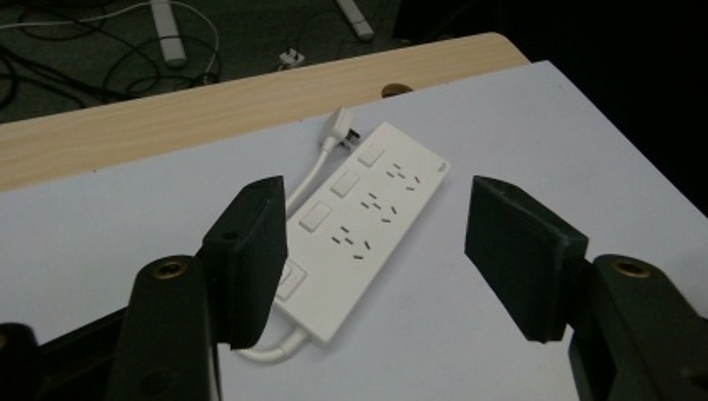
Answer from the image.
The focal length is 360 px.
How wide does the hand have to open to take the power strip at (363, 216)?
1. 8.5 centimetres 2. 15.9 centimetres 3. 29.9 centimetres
1
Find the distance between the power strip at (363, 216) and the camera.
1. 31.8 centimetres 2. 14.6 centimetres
1
